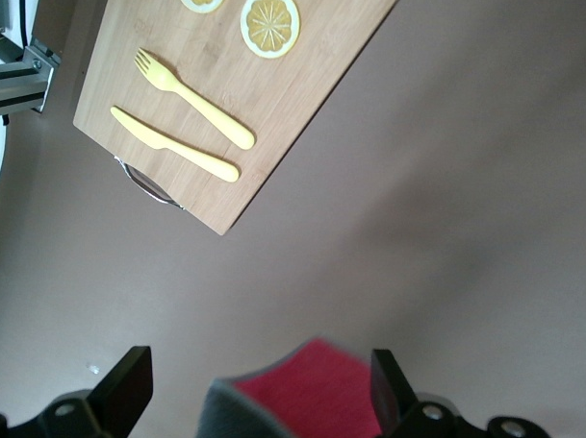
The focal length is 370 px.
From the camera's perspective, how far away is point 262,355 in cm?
59.2

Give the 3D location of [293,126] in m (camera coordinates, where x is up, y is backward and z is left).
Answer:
(0.098, -0.392, -0.001)

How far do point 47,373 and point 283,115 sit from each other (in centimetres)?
81.4

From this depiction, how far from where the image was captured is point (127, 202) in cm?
51.6

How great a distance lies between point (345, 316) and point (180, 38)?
0.39m

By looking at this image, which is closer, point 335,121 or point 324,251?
point 335,121

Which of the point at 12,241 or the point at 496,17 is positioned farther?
the point at 12,241

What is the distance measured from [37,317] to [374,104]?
0.74 meters

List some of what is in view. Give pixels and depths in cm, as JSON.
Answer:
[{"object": "cloth", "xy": [305, 397], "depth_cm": 21.0}]

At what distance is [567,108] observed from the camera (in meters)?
0.33

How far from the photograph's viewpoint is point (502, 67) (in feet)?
1.08

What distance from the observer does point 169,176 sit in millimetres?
463

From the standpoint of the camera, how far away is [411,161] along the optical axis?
39.0 cm

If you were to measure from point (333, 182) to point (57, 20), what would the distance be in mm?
366

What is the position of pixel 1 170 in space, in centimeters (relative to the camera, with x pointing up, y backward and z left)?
(7.3, -55.2, 44.0)

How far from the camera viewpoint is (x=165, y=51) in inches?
15.30

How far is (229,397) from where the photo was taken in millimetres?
205
